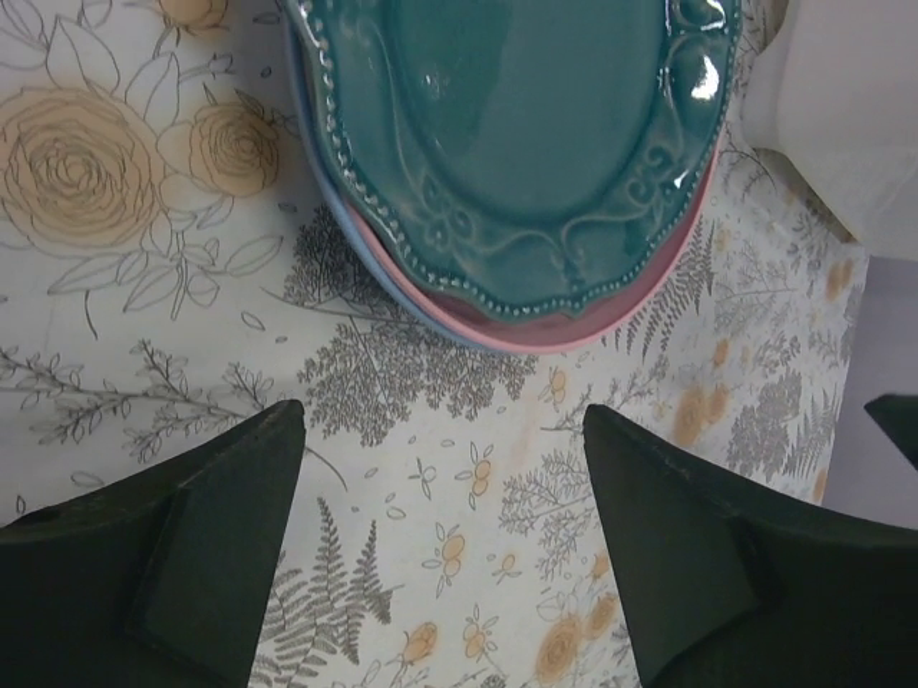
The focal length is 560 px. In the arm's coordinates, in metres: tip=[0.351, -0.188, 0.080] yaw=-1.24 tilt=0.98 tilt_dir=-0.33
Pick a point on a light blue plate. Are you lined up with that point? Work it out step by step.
Light blue plate: pixel (337, 215)
Spot straight below the gripper: (324, 379)
Error right in the picture ≈ -0.012 m (as if seen from straight overhead; perspective puts the point's pixel right of the landing spot)
Error up in the picture ≈ 0.053 m
Picture right, in the arm's axes = (cos(yaw), sin(yaw)) = (cos(-1.24), sin(-1.24)) = (0.325, -0.946)
Picture up, in the arm's axes = (-sin(yaw), cos(yaw)) = (0.946, 0.325)
Move = error right × picture right + error up × picture up = -0.012 × (0.325, -0.946) + 0.053 × (0.946, 0.325) = (0.046, 0.029) m
Target = tip + move = (0.351, -0.188) + (0.046, 0.029) = (0.397, -0.159) m
Distance to move = √(0.046² + 0.029²) = 0.054 m
Lined up (within 0.02 m)? 0.054 ≥ 0.02, so no
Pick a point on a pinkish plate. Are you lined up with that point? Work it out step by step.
Pinkish plate: pixel (574, 333)
Spot straight below the gripper: (324, 379)
Error right in the picture ≈ 0.089 m
Error up in the picture ≈ 0.012 m
Picture right, in the arm's axes = (cos(yaw), sin(yaw)) = (cos(-1.24), sin(-1.24)) = (0.325, -0.946)
Picture up, in the arm's axes = (-sin(yaw), cos(yaw)) = (0.946, 0.325)
Move = error right × picture right + error up × picture up = 0.089 × (0.325, -0.946) + 0.012 × (0.946, 0.325) = (0.040, -0.080) m
Target = tip + move = (0.351, -0.188) + (0.040, -0.080) = (0.391, -0.268) m
Distance to move = √(0.040² + (-0.080)²) = 0.089 m
Lined up (within 0.02 m)? 0.089 ≥ 0.02, so no
